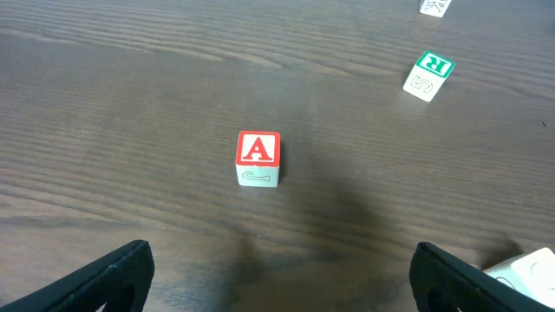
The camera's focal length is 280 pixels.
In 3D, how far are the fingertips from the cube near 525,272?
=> 16.0 cm
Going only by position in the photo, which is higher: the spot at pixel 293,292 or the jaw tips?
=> the jaw tips
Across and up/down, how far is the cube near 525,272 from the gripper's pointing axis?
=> right by 14.2 cm; down by 5.8 cm
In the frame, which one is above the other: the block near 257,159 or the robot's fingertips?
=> the block near 257,159
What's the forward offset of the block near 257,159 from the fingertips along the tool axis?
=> 10.1 cm
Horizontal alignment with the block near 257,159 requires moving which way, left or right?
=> left
